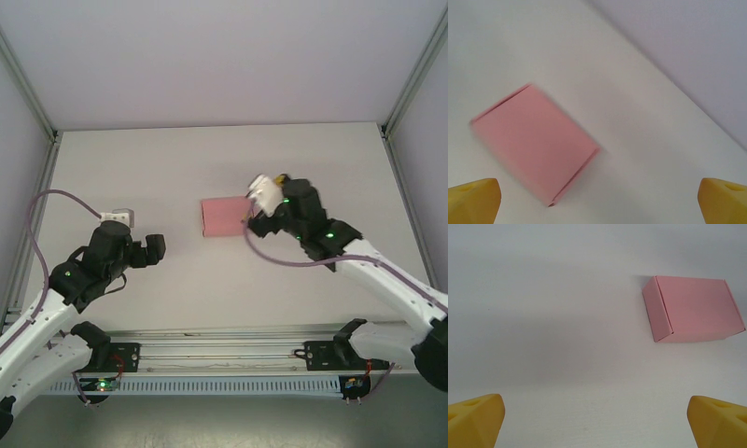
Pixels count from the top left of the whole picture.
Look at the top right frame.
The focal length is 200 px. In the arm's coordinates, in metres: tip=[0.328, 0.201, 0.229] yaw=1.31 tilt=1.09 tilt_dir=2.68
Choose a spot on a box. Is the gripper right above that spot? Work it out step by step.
Box: at (535, 141)
Going straight down, the gripper lands at: (544, 223)
Gap right in the image ≈ -0.031 m
Gap up in the image ≈ 0.094 m
Image right, in the arm's axes = (cos(yaw), sin(yaw)) = (cos(1.31), sin(1.31)) = (0.258, 0.966)
Image up, in the arm's axes = (-sin(yaw), cos(yaw)) = (-0.966, 0.258)
Move = gap right · image right + gap up · image up = -0.031 · (0.258, 0.966) + 0.094 · (-0.966, 0.258) = (-0.099, -0.006) m
New position = tip + move = (0.328, 0.201) + (-0.099, -0.006) = (0.229, 0.195) m
Length of the move = √((-0.099)² + (-0.006)²) = 0.099 m
Lined up (within 0.02 m)? 0.099 ≥ 0.02, so no
